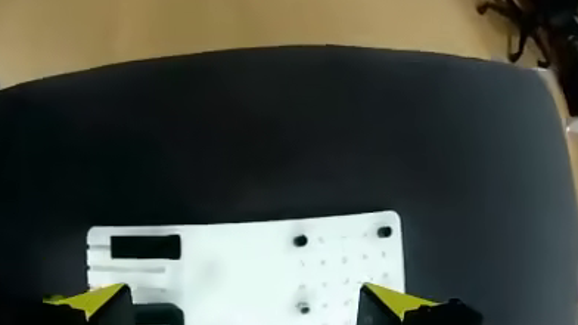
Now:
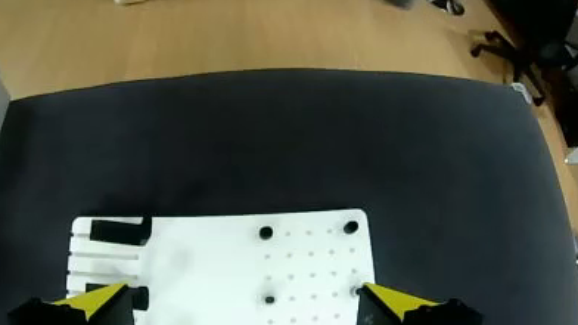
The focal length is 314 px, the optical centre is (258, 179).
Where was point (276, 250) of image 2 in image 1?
[310, 258]
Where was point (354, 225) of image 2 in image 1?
[387, 230]
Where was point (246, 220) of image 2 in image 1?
[278, 227]
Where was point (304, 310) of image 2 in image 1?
[336, 317]
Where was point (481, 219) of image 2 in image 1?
[502, 216]
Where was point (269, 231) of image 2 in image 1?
[303, 239]
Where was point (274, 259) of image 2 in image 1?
[308, 267]
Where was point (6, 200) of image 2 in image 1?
[8, 209]
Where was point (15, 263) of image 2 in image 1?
[28, 279]
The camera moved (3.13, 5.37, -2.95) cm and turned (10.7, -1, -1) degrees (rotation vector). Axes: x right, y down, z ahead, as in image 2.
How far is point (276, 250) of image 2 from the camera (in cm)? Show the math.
Match in image 1: (310, 258)
Lens distortion: small
With the camera's turn undone = (310, 258) rotated by (-10.7, 1, 1) degrees = (317, 326)
Disparity in y = 326 - 250 = 76 px
Pixels from centre = 326 - 179 = 147 px
Depth = (focal length * move down - pixels from centre * move ahead) / disparity = (314 * 5.37 - 147 * (-2.95)) / 76 = (1686.18 - (-433.65)) / 76 = 2119.83 / 76 = 27.9 cm
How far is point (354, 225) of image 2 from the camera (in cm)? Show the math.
Match in image 1: (387, 230)
Lens distortion: too large to triangulate
Depth by eye ≈ 27.9 cm
